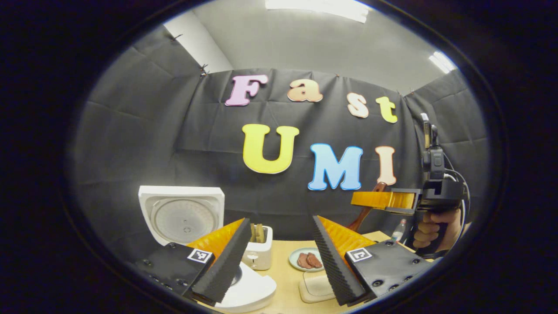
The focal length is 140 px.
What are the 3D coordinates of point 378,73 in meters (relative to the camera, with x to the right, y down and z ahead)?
(1.795, -1.771, 1.573)

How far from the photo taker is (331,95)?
2.878ft

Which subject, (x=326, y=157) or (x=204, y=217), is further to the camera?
(x=326, y=157)

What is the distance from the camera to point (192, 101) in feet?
3.005

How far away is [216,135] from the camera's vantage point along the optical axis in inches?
34.45

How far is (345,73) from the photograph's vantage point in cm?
188.4

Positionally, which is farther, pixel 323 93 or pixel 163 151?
pixel 323 93

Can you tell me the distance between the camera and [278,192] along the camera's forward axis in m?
0.817

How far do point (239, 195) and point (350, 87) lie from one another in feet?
4.037

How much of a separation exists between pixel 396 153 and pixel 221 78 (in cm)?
159.4

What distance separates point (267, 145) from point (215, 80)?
842 mm

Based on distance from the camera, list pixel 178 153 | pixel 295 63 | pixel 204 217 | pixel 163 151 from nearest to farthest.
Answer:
pixel 204 217 → pixel 163 151 → pixel 178 153 → pixel 295 63

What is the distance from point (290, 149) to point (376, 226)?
955 mm

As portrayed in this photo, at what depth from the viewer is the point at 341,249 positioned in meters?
0.078

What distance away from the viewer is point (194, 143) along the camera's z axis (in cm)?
86.1

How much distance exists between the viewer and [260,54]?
1845 mm

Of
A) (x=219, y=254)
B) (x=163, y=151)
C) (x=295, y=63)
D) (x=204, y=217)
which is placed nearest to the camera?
(x=219, y=254)

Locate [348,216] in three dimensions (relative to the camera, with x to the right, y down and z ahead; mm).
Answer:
(461, 434, 773)

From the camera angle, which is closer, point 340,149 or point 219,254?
point 219,254

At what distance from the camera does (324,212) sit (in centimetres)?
78.8

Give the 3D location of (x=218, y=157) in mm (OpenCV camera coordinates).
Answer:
(-403, -8, 850)

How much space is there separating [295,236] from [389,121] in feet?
4.047

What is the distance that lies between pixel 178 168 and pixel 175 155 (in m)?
0.115
